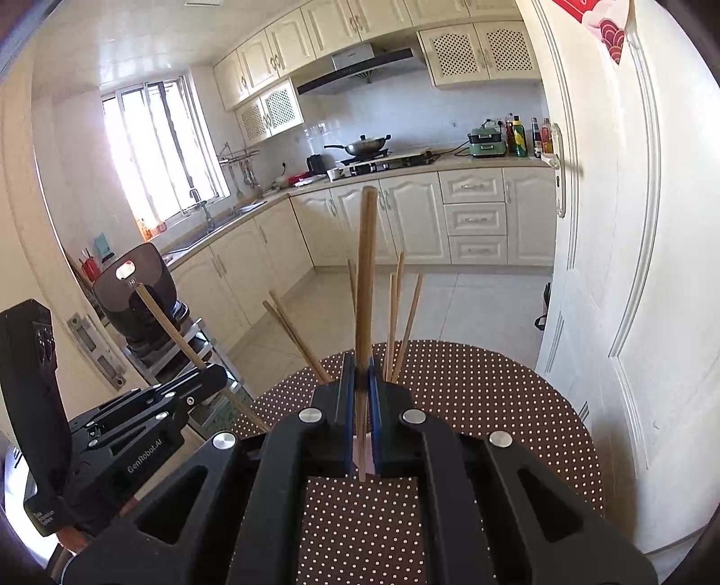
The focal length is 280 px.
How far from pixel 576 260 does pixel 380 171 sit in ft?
4.582

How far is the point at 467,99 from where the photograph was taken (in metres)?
1.458

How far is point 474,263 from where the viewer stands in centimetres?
168.3

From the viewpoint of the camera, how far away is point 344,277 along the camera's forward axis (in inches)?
83.31

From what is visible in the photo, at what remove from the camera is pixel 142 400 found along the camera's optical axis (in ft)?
0.438

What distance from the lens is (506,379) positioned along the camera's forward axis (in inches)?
13.18

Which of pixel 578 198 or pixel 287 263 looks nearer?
pixel 578 198

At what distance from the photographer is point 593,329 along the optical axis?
1.317ft

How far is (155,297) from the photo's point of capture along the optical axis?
65.5cm

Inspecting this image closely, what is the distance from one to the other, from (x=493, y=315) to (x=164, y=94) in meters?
2.869

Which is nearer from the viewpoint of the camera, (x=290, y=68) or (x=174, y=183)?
(x=290, y=68)

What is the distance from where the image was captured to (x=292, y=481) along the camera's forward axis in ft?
0.171

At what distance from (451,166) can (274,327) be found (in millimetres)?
1492

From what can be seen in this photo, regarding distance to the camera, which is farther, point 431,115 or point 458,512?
point 431,115

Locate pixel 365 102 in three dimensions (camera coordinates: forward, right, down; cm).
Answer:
(176.4, 5.2, -145.8)

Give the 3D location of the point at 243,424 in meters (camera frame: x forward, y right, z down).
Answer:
(0.383, -0.186, 0.213)

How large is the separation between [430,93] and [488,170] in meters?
0.801

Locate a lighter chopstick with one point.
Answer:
[366, 270]
